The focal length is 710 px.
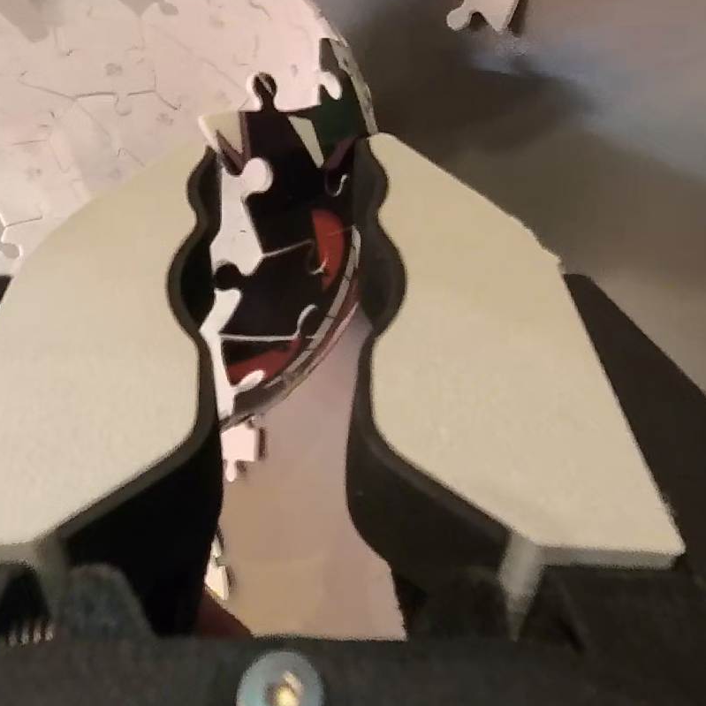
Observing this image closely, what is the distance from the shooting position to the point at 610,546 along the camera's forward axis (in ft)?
0.228

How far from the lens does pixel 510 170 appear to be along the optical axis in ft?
0.568

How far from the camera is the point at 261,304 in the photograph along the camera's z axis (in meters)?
0.138

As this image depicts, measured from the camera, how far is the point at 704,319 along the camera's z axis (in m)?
0.154

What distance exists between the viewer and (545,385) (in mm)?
82

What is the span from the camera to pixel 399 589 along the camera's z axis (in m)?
0.224

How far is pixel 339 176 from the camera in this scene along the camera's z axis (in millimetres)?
137
